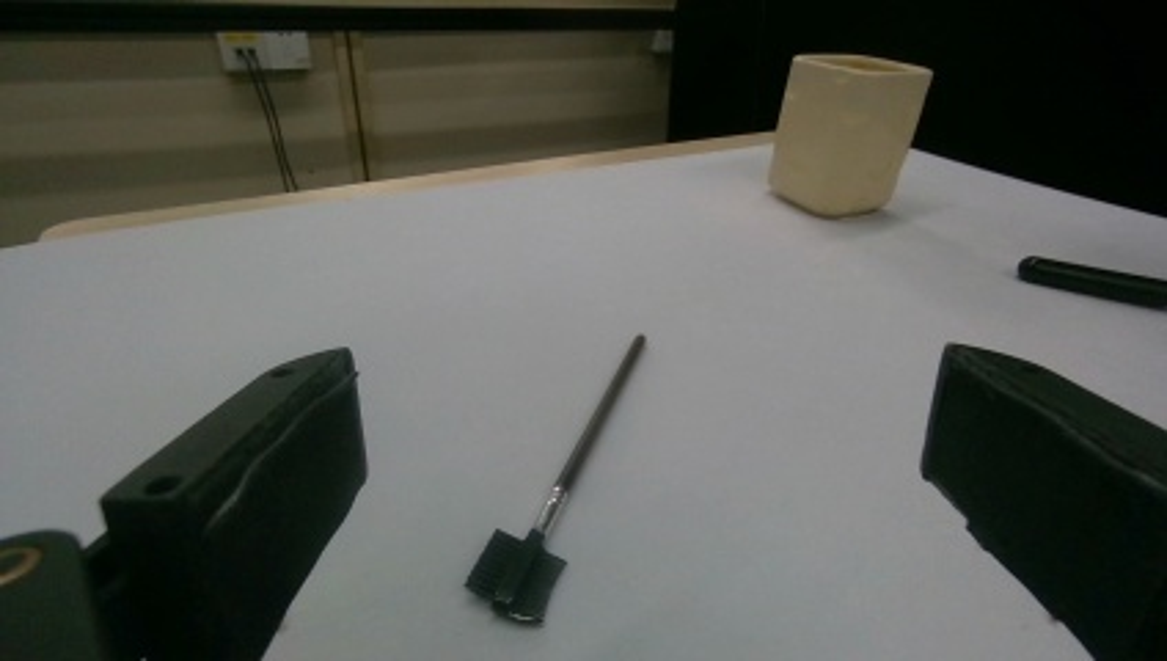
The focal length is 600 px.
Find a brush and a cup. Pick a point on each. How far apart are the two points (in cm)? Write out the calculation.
Brush: pixel (516, 571), depth ≈ 18.1 cm
Cup: pixel (851, 100), depth ≈ 41.9 cm
Offset across the image ≈ 31.5 cm
Depth offset = 41.9 − 18.1 = 23.8 cm
Straight-line distance = √(offset across the image² + depth offset²) = √(31.5² + 23.8²) = 39.5 cm
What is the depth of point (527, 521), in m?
0.205
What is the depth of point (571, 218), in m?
0.439
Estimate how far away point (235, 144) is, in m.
1.287
